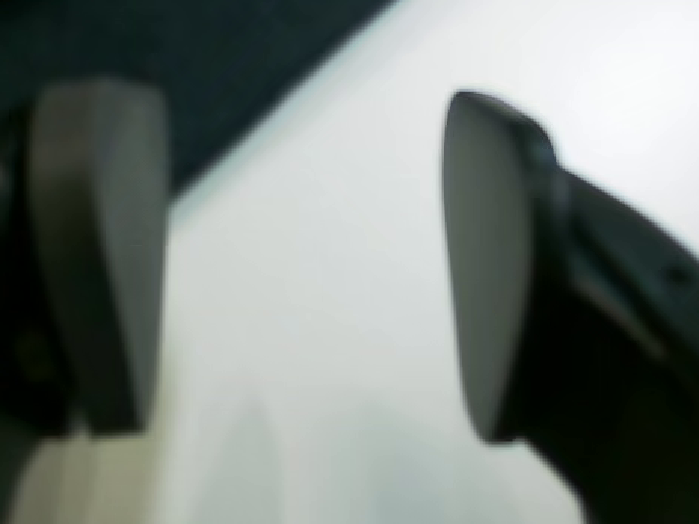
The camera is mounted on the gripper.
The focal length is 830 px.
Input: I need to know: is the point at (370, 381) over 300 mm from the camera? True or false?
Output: false
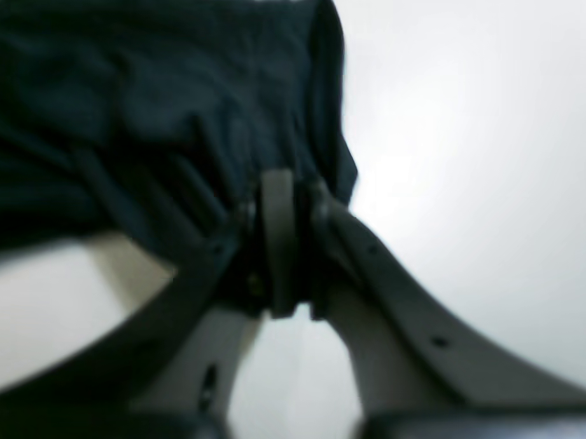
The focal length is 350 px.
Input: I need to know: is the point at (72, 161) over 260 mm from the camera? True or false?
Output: false
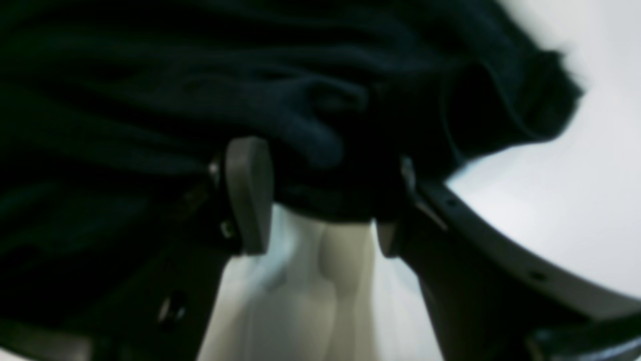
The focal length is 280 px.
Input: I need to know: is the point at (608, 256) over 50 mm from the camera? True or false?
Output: true
